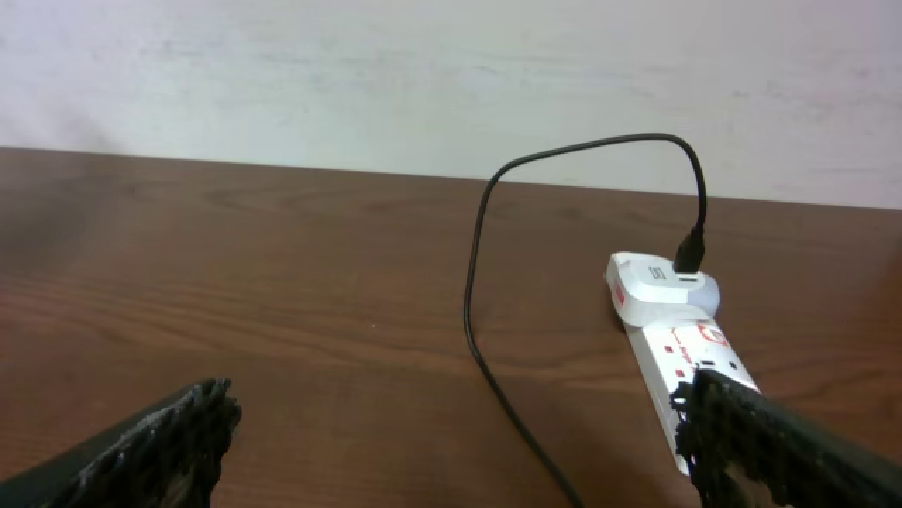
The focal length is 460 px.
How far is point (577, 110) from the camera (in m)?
0.565
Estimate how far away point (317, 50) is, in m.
0.552
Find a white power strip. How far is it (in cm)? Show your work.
Pixel: (665, 301)
Opposite edges: (640, 368), (724, 335)
Size in the image = √((724 − 640)² + (368 − 335)²) = 90 px
Physical size ≈ 6.1 cm
Depth = focal length × physical size ÷ size in the image = 460 × 6.1 ÷ 90 = 31.2 cm
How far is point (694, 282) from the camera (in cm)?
32.6
